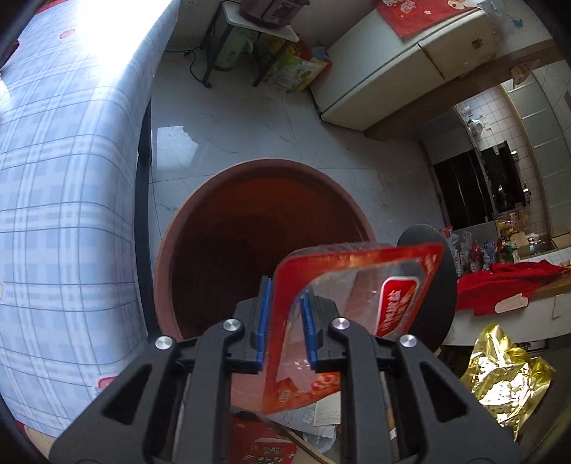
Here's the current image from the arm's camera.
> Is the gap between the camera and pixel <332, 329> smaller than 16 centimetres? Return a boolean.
true
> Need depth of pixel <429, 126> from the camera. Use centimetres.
195.6 centimetres
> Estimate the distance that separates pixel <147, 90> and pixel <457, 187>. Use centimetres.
309.5 centimetres
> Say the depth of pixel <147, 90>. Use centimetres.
17.6 centimetres
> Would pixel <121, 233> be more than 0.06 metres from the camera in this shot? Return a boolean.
true
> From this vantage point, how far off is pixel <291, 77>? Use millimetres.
1136 millimetres
